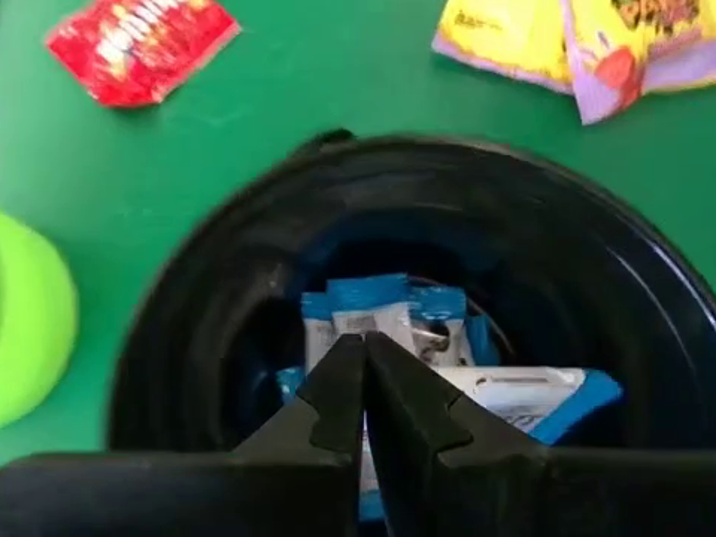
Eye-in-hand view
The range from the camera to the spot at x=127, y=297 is two hundred thirty-two millimetres.
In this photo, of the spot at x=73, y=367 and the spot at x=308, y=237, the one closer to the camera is the spot at x=308, y=237.
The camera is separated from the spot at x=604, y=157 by two hundred twenty-four millimetres.
